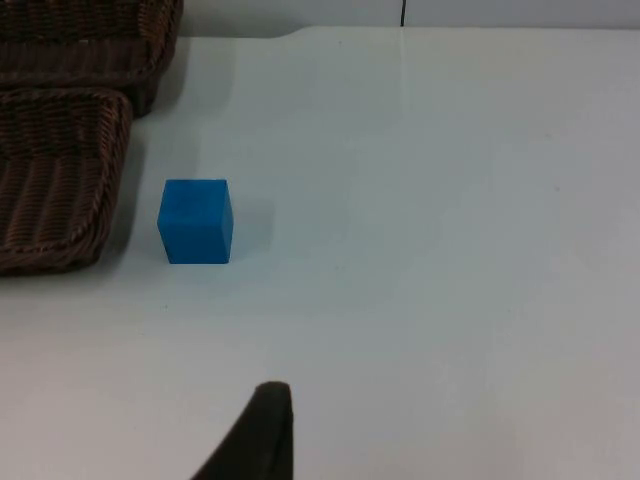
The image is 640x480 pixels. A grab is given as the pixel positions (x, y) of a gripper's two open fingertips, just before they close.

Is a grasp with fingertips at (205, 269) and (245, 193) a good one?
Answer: Yes

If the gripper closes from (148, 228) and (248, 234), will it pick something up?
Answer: Yes

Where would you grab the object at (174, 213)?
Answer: [[154, 227], [242, 227]]

